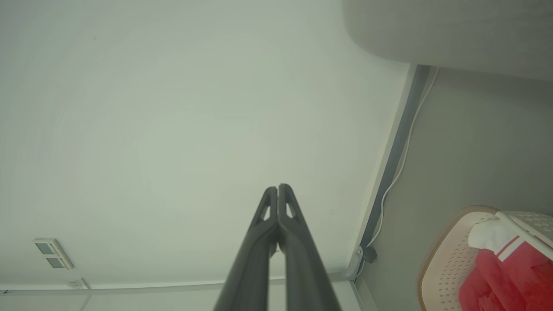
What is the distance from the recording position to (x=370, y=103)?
672mm

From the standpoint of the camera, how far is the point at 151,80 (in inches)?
22.32

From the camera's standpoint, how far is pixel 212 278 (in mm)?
979

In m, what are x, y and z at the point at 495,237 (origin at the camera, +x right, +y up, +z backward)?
(0.375, -0.114, -0.347)

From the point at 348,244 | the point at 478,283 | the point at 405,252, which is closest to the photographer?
the point at 478,283

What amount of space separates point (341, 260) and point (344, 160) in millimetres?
543

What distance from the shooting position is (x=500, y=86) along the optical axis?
1.414 ft

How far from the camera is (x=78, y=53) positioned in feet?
1.676

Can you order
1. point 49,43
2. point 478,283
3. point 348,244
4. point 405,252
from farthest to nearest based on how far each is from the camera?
point 348,244 → point 405,252 → point 49,43 → point 478,283

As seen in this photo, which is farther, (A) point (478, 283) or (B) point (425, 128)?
(B) point (425, 128)

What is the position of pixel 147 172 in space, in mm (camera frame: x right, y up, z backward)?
(-425, -4, -696)

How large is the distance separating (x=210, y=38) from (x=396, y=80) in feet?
1.806

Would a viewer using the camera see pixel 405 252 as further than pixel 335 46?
Yes

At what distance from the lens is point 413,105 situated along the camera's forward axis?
675 millimetres

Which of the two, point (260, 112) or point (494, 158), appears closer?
point (494, 158)

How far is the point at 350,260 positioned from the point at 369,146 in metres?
0.594

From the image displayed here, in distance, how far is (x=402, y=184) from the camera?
0.756m

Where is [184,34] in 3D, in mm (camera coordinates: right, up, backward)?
(-231, 344, -526)

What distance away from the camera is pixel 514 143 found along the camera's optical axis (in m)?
0.407

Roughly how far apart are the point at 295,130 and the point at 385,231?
567 millimetres

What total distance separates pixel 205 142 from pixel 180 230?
38.7 cm

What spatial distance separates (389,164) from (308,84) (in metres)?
0.420

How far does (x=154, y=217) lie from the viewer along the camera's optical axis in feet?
2.570
